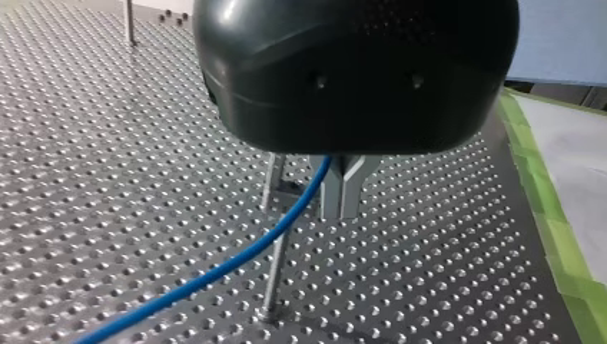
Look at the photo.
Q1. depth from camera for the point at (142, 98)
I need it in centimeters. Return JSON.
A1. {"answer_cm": 52.7}

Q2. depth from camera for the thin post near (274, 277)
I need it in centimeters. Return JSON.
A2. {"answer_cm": 29.5}

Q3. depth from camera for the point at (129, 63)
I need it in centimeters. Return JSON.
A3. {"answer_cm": 58.7}

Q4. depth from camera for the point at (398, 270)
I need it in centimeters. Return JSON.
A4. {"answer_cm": 38.0}

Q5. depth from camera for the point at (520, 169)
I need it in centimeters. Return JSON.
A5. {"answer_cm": 55.0}

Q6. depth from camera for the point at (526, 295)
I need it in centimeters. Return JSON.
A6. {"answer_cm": 38.2}

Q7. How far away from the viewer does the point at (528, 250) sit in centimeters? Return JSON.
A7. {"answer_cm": 43.1}

